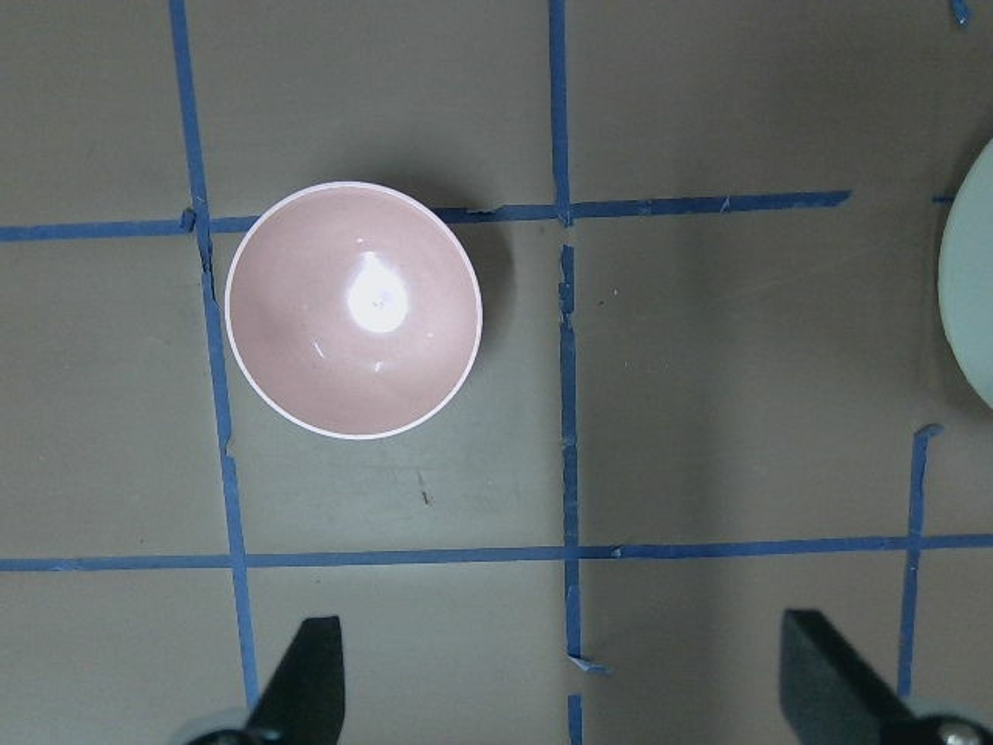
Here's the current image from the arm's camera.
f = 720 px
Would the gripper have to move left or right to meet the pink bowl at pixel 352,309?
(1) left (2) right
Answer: 1
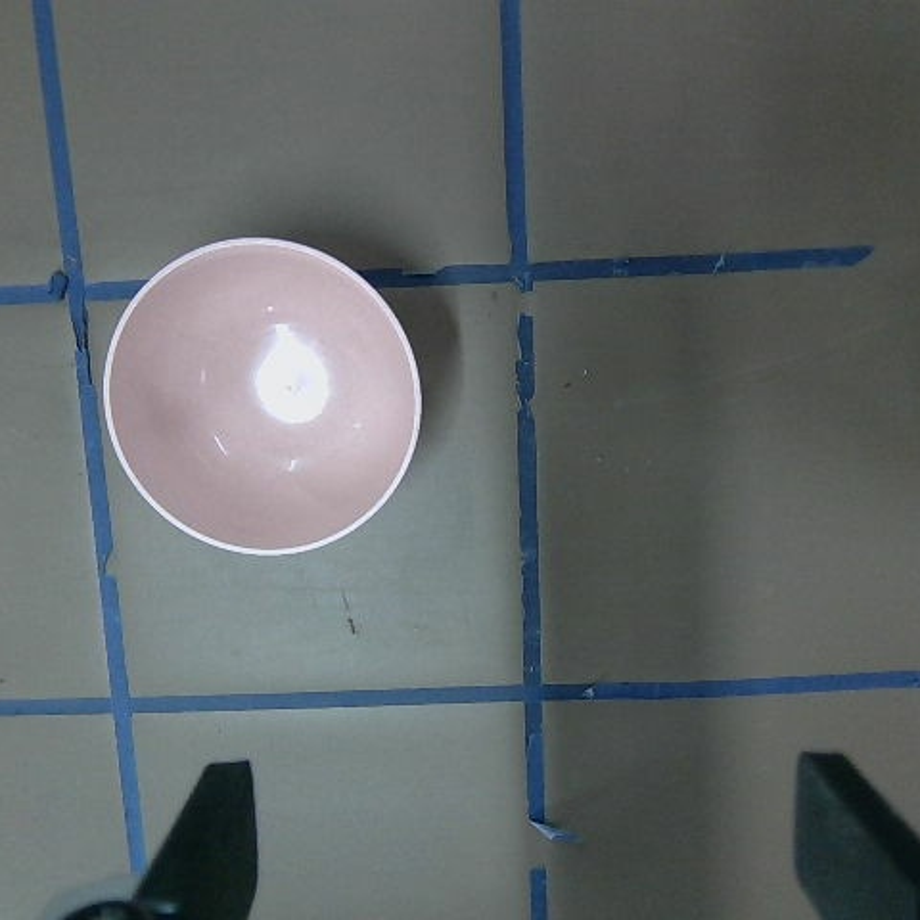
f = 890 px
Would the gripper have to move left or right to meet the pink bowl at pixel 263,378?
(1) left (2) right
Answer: 1
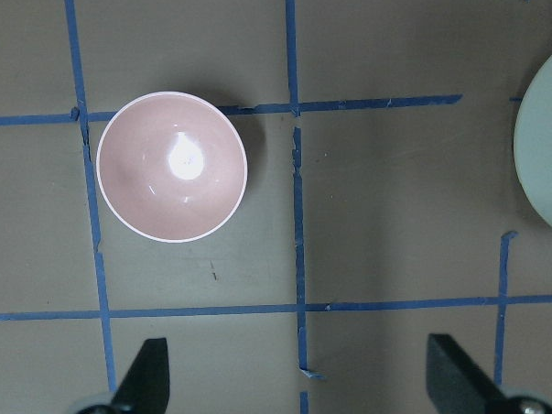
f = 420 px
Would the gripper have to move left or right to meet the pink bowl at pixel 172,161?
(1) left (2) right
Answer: 1
